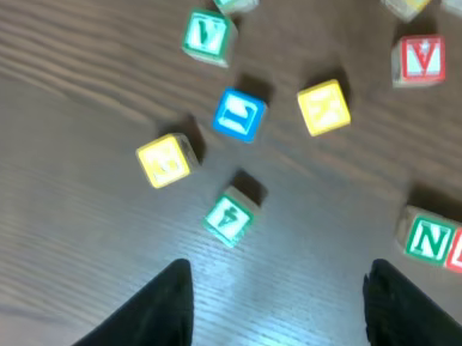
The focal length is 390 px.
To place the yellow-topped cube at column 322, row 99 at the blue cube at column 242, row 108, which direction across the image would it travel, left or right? Left
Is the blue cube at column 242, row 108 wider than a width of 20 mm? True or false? True
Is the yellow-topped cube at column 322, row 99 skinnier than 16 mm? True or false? False
